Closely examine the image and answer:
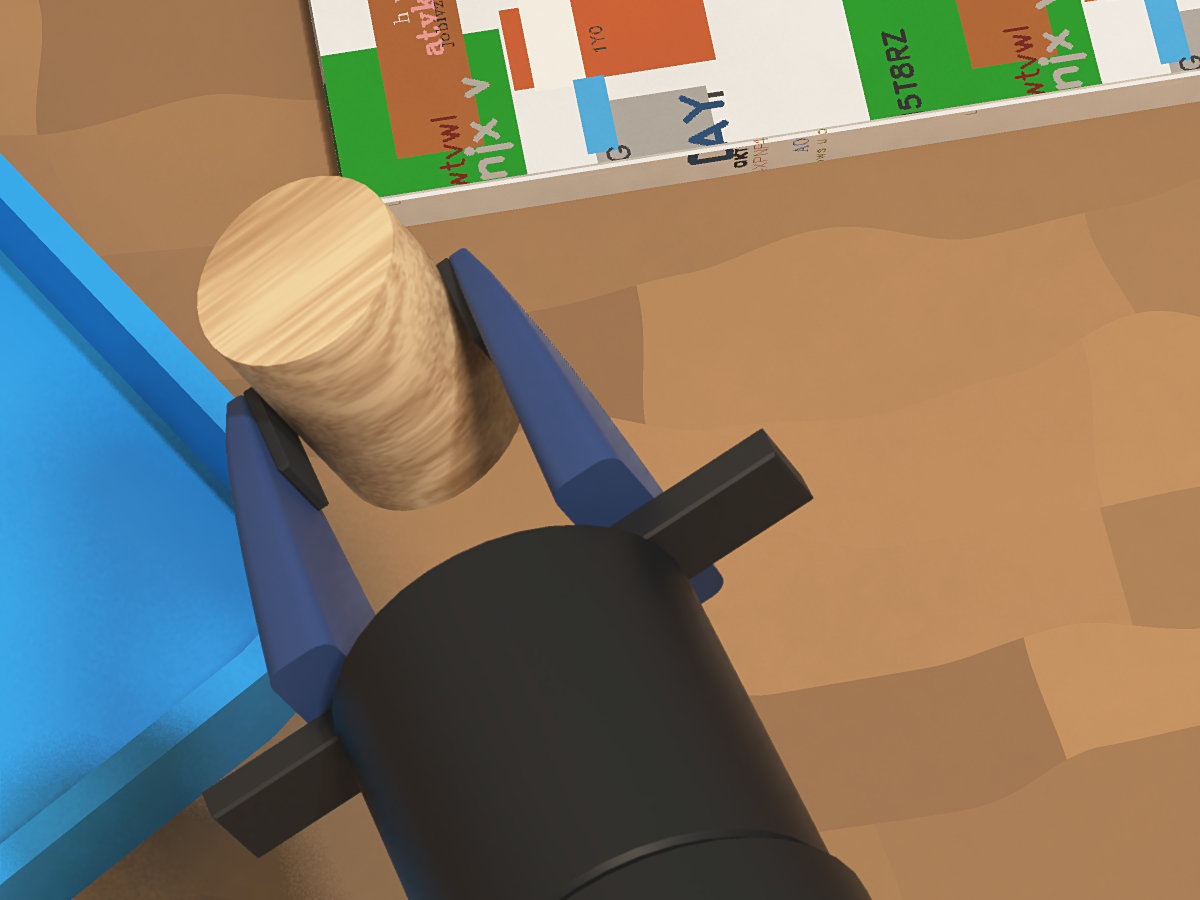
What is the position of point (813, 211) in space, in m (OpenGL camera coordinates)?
(0.047, 0.052, -1.121)

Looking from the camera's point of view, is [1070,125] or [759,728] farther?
[1070,125]

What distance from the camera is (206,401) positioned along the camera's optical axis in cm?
106.3

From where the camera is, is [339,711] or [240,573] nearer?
[339,711]

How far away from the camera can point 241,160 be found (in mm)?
1126

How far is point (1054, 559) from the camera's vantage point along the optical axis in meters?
1.085

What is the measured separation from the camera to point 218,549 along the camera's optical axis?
42.58 inches

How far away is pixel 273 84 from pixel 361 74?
0.081 ft

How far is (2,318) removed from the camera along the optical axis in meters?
1.105

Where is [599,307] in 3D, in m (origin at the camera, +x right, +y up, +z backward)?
(0.000, 0.031, -1.111)

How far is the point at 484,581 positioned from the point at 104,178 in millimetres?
399

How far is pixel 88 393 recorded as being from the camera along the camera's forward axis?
1.098m

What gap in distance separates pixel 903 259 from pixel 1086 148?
5.0cm

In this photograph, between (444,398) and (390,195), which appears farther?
(390,195)

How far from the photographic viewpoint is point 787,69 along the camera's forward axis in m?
1.122

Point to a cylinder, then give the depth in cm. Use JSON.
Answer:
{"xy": [356, 343], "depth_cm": 79.2}

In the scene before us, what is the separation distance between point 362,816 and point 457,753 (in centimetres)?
33.1

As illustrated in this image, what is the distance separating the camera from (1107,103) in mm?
1127
